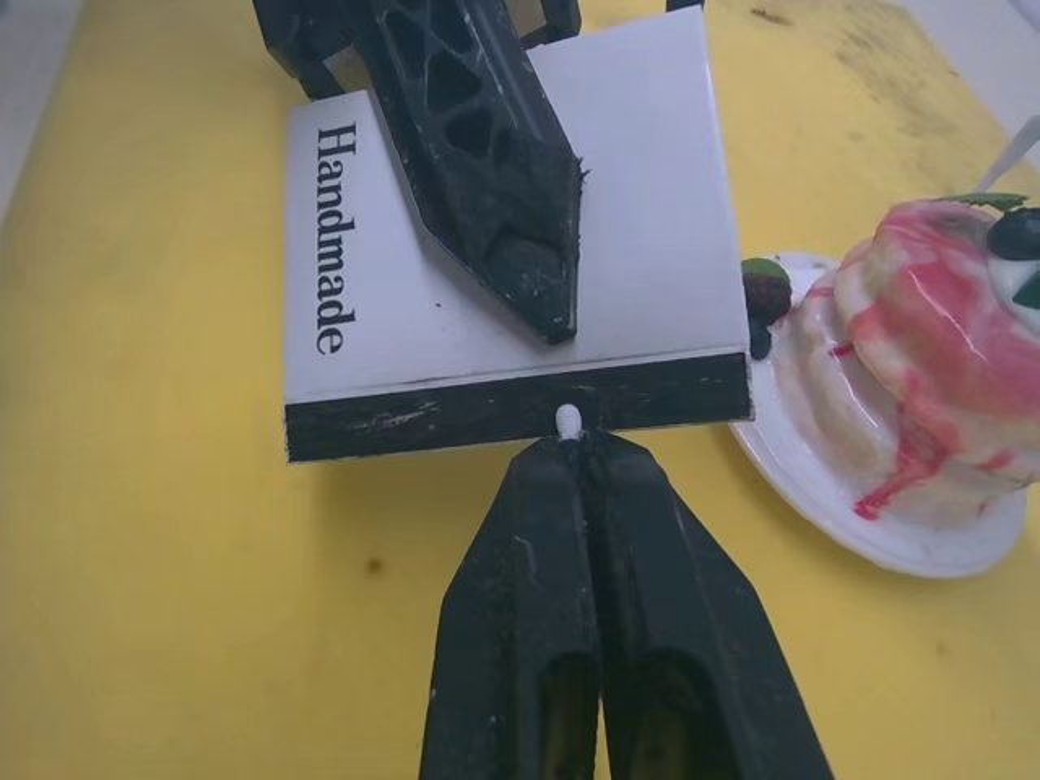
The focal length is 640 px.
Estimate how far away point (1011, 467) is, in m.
0.162
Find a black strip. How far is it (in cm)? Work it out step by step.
Location: (688, 390)
Opposite edges: (286, 433), (748, 385)
Size in the image = sqrt((748 - 286)^2 + (433 - 385)^2) = 464 px
True size: about 8.0 cm
Distance = focal length * true size / size in the image = 640 * 8.0 / 464 = 11.0 cm
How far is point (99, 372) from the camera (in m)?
0.151
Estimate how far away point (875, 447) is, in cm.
17.6
